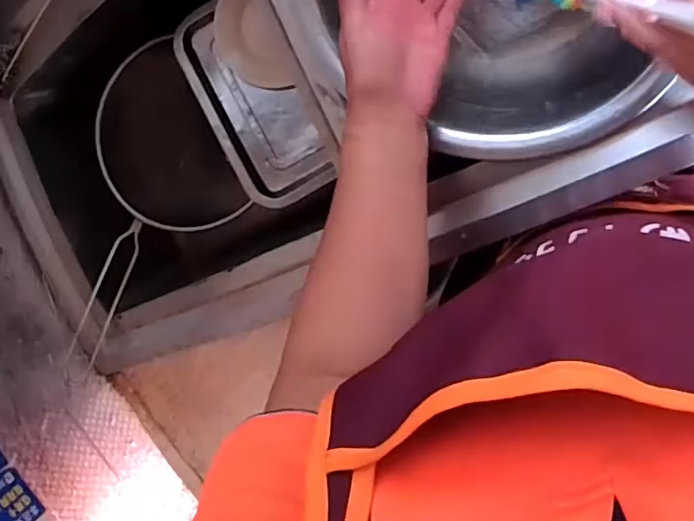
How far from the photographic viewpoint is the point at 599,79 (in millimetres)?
442

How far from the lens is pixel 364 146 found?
0.39 m

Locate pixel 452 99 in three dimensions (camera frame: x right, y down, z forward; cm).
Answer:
(9.4, -14.5, 51.0)

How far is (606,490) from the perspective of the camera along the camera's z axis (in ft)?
0.64

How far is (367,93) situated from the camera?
38.7cm

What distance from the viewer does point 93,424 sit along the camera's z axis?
0.73m

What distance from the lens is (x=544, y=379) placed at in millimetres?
183

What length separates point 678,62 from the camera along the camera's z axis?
302 mm

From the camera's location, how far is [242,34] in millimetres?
655

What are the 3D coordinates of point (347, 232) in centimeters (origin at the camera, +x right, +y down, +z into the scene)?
(0.1, -1.8, 38.2)

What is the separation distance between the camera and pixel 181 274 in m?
0.90
